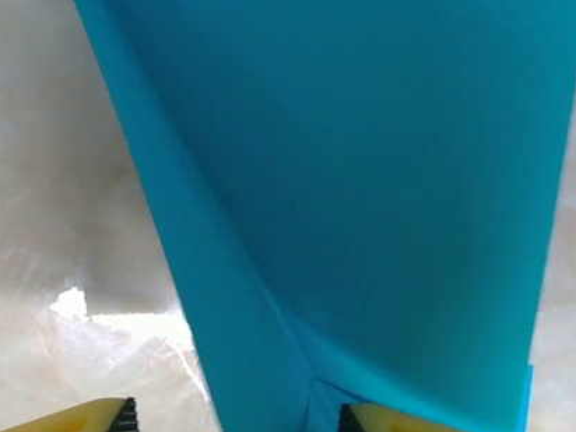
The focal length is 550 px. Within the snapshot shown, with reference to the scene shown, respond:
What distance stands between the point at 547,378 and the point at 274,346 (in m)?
0.064

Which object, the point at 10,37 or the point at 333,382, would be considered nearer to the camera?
the point at 10,37

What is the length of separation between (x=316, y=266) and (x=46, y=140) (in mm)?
57

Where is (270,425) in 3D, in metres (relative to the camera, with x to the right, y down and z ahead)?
(-0.003, 0.040, 0.105)

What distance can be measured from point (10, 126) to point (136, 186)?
0.084 ft

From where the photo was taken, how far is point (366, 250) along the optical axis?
11.0 cm

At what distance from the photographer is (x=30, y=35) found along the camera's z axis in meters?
0.093

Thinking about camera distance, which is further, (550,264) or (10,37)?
(550,264)

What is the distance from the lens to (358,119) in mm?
103

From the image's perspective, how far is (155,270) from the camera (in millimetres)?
110

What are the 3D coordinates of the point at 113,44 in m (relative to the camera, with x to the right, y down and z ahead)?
(-0.031, -0.030, 0.095)

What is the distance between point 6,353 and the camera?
112 millimetres

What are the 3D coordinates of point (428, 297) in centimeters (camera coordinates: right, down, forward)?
(2.8, 1.7, 11.4)

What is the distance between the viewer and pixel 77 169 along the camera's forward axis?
10.2 cm

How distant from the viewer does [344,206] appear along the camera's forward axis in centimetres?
10.7

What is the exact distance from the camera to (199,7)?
0.094m

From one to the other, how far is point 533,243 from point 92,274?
0.292 feet

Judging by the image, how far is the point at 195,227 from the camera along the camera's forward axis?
0.106m

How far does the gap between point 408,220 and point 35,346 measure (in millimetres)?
82

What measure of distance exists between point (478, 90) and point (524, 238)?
0.104ft
